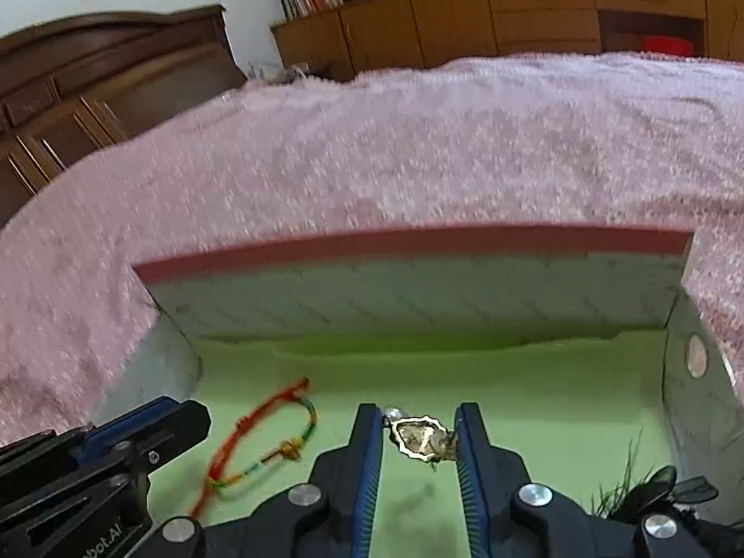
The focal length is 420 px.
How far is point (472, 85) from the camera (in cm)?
76.2
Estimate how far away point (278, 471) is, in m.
0.186
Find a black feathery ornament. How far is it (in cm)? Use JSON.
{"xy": [668, 491], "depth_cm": 8.3}
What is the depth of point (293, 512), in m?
0.071
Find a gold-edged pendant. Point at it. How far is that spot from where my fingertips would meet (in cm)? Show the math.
Where the fingertips would meet: at (419, 426), depth ≈ 12.9 cm
Gold-edged pendant: at (422, 438), depth ≈ 11.5 cm
Forward = object depth − fingertip depth = 11.5 − 12.9 = -1.4 cm
Right of the fingertips ≈ 0.1 cm
Down from the fingertips ≈ -0.1 cm
Straight-line distance = √(forward² + right² + down²) = √((-1.4)² + 0.1² + (-0.1)²) = 1.4 cm
